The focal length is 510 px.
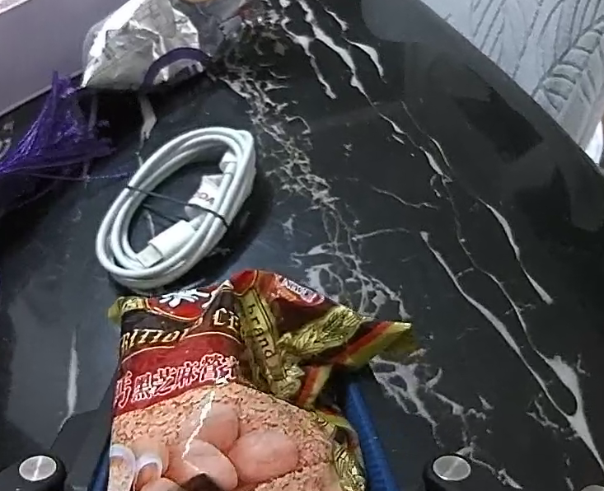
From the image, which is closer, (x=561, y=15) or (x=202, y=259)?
(x=202, y=259)

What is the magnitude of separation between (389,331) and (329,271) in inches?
2.28

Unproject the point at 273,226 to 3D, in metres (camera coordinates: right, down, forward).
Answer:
(-0.010, -0.007, 0.179)

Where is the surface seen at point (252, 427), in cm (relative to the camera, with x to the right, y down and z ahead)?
(-0.7, 2.8, 7.3)

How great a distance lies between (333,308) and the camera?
0.348ft

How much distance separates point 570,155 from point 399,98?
3.28 inches

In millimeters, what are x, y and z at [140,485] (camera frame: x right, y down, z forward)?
(-24, 37, 68)

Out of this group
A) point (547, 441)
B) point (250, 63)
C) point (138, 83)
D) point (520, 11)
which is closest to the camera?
point (547, 441)

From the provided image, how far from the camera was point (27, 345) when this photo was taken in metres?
0.150

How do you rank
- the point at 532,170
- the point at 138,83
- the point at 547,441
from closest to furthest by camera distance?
1. the point at 547,441
2. the point at 532,170
3. the point at 138,83

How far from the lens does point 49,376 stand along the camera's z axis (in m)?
0.143

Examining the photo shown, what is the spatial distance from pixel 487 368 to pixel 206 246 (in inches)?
3.76

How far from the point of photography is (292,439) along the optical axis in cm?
7.4

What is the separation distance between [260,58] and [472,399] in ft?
0.668

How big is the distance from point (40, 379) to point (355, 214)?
12.1cm

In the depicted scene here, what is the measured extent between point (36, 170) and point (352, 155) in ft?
0.432

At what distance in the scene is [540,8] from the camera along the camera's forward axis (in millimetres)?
301

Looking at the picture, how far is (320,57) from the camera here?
25.6 centimetres

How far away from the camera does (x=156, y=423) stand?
0.076m

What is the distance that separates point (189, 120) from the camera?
0.741 ft

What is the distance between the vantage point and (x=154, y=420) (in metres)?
0.077

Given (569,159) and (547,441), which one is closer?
(547,441)

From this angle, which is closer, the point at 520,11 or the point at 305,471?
the point at 305,471
